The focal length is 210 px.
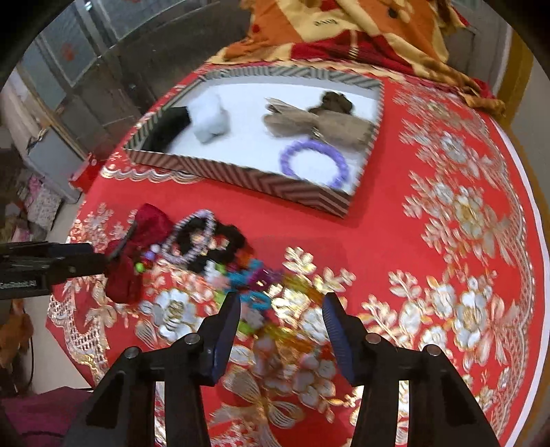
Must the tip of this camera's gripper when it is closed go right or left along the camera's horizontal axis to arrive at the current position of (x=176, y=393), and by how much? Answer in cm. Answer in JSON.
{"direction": "left", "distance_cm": 3.1}

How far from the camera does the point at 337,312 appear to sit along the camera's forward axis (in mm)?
94

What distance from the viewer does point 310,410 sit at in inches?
4.71

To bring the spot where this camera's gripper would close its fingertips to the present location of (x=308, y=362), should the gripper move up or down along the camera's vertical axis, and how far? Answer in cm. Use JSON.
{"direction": "down", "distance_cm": 5.0}

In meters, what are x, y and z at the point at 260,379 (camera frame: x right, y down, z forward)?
(-0.012, 0.101, 0.135)

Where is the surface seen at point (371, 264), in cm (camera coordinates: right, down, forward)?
(7.5, 1.7, 15.6)

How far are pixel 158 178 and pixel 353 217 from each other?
0.24 metres

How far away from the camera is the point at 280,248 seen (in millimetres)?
174

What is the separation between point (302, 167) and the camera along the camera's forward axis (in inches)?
7.81

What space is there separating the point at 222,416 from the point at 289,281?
127 millimetres

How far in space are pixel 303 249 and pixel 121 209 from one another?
250mm

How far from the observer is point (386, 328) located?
0.443 feet

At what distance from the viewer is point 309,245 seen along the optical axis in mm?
171

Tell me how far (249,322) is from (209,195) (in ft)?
0.45

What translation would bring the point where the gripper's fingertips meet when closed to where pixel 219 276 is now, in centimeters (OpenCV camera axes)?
(-4.3, -1.3, 2.2)

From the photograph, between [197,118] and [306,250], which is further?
[197,118]

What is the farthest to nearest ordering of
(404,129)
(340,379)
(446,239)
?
(404,129) > (446,239) > (340,379)

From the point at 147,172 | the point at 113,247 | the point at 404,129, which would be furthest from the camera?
the point at 147,172

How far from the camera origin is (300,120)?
0.20 meters

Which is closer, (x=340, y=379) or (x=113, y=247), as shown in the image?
(x=340, y=379)

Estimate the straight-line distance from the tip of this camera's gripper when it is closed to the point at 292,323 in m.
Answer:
0.03

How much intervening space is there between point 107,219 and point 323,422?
34.6 centimetres

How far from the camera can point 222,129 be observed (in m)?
0.23

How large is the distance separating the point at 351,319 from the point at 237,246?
10.4 cm

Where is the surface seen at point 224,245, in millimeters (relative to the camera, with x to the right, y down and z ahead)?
(-46, 1, 182)

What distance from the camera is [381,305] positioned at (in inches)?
5.62

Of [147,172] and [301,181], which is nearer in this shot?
[301,181]
